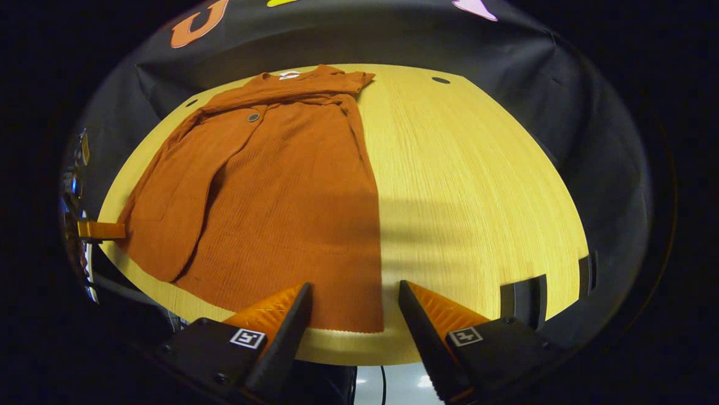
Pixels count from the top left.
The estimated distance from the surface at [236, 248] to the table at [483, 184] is 300 millimeters.
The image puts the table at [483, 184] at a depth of 221 millimeters.
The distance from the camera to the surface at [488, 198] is 209 millimeters.
